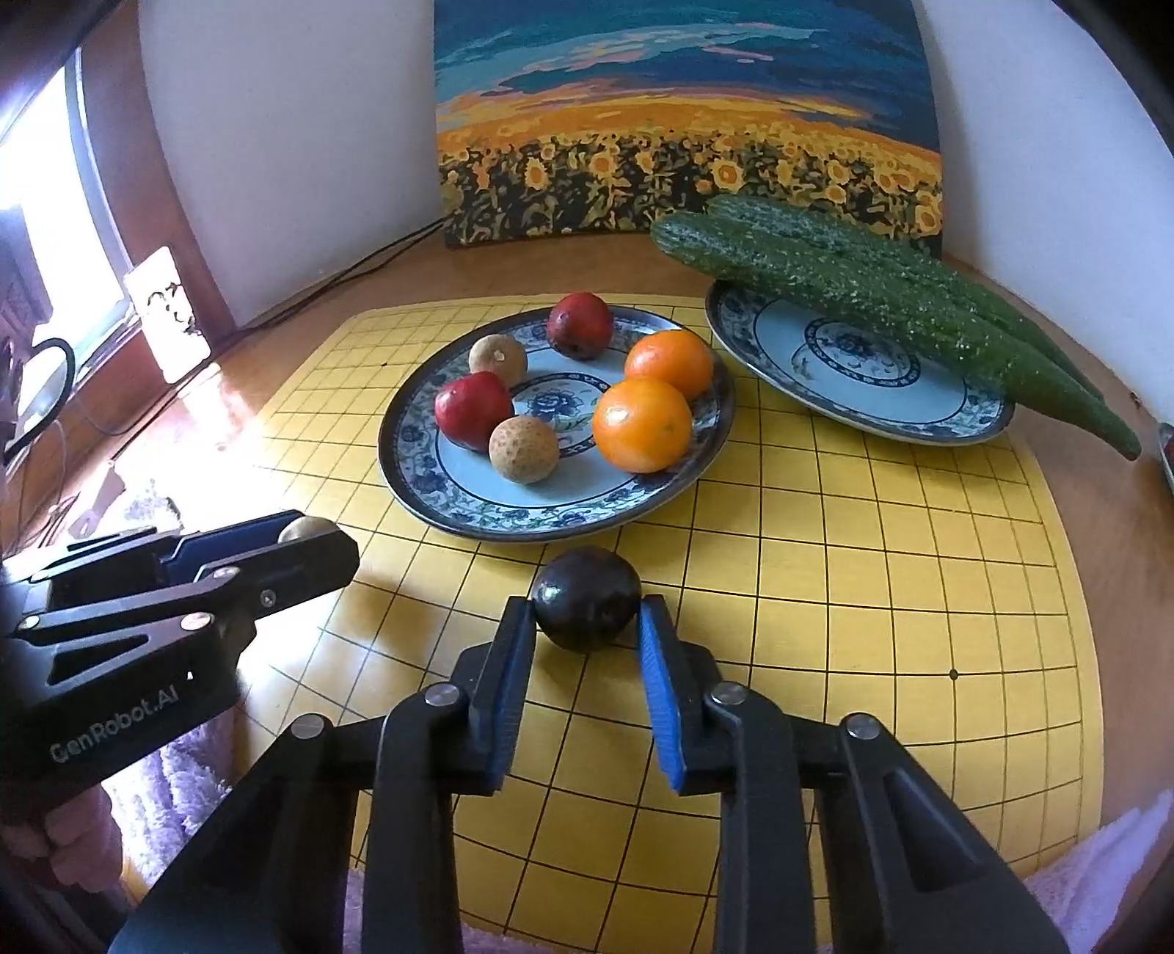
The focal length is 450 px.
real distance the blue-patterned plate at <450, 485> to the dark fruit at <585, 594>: 8cm.
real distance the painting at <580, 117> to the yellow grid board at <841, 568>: 41cm.
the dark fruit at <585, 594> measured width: 3cm.
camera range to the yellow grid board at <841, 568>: 13cm.
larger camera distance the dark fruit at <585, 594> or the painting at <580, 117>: The painting.
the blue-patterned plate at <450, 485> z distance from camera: 17cm.
